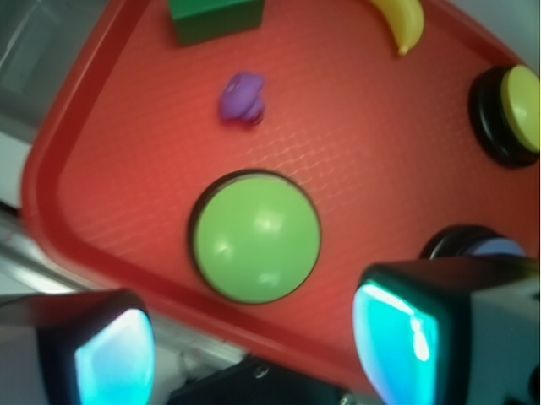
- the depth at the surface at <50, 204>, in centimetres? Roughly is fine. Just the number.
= 17
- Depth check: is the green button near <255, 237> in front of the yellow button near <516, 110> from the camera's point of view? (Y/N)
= Y
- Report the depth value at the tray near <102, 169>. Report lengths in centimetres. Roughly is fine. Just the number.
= 18
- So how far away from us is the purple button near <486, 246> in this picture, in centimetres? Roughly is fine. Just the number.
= 17
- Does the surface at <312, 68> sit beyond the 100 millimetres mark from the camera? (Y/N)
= Y
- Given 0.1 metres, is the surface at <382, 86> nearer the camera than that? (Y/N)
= N
